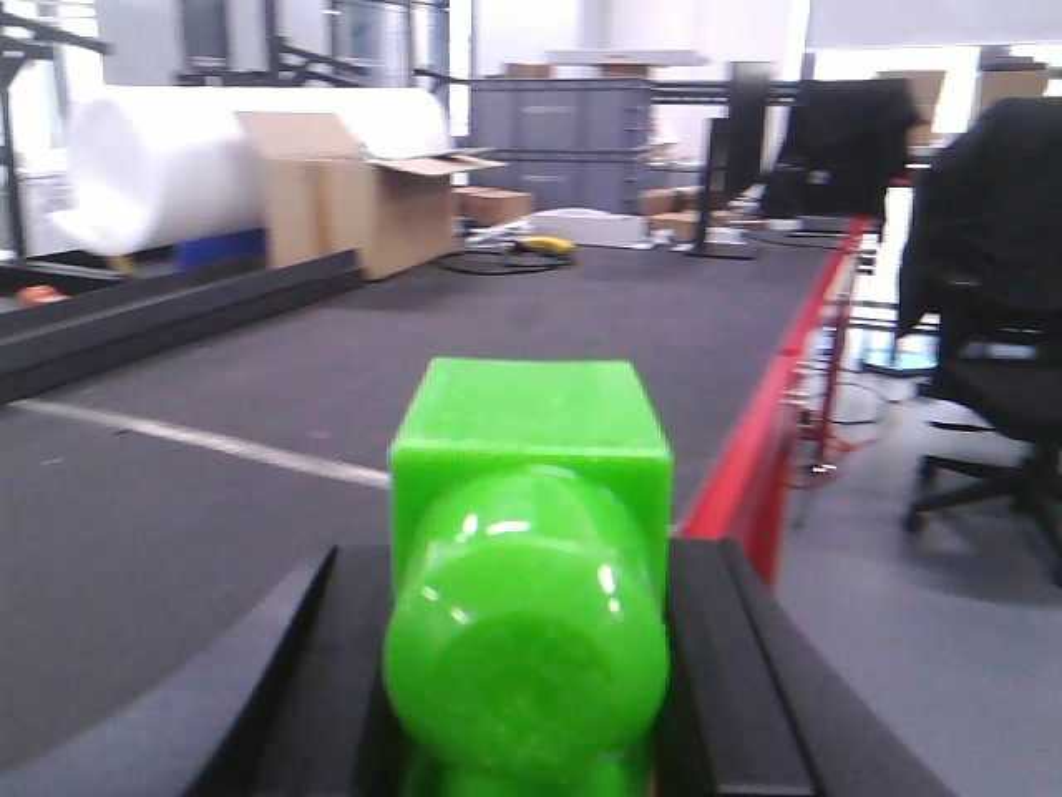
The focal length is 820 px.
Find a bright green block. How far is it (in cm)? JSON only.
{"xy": [525, 651], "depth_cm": 8.1}
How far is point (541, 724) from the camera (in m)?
0.083
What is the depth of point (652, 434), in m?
0.103
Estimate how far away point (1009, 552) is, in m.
2.511
